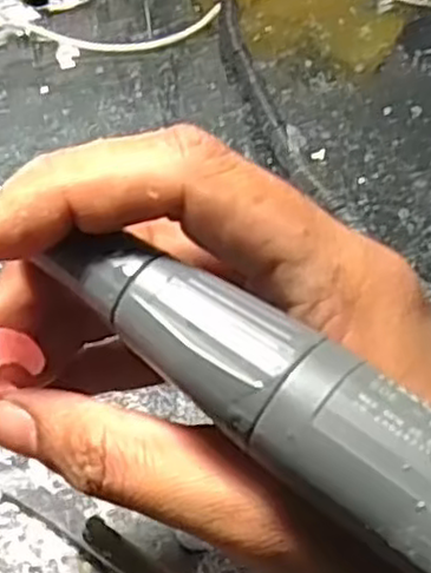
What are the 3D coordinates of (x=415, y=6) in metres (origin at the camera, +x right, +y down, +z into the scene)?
(0.118, -0.165, 0.494)

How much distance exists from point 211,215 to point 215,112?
0.923 ft

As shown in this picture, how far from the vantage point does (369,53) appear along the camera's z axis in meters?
0.460

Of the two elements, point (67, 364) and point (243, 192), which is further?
point (67, 364)

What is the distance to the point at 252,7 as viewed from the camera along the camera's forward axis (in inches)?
19.48

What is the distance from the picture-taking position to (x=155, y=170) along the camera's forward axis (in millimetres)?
151

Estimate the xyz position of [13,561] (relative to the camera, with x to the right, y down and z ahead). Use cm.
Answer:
(-6.6, 9.0, 25.5)

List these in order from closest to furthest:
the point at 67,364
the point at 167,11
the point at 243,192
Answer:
1. the point at 243,192
2. the point at 67,364
3. the point at 167,11

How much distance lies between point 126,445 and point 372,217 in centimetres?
23.2

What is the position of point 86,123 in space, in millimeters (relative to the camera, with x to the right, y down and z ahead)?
(-66, -83, 420)

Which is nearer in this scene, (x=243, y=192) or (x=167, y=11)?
(x=243, y=192)

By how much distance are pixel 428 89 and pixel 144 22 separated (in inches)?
6.77

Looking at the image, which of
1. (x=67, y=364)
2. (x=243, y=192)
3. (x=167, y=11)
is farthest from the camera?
(x=167, y=11)

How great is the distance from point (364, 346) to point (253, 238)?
30 millimetres

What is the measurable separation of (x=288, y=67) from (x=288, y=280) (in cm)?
31.9

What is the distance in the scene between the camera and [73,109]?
42.8 centimetres

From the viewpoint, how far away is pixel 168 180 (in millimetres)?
151

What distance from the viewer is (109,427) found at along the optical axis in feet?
0.539

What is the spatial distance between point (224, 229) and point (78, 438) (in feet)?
0.174

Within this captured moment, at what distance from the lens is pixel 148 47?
46.7 cm

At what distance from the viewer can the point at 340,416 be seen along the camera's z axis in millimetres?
136

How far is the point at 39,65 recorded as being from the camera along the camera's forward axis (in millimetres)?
456
